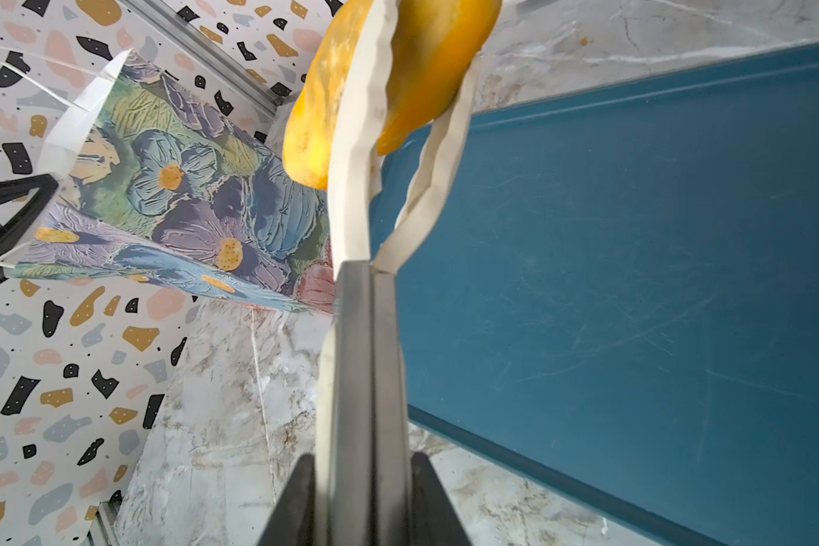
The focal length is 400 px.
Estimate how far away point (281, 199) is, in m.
0.363
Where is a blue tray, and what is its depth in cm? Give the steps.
Position in the image: (668, 284)
Edges: (668, 75), (668, 543)
Size in the image = 543 - 75 = 468 px
Physical size: about 27.1 cm
Distance = focal length * physical size / size in the image = 400 * 27.1 / 468 = 23.2 cm
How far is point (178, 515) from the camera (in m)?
0.497
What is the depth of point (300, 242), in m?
0.383
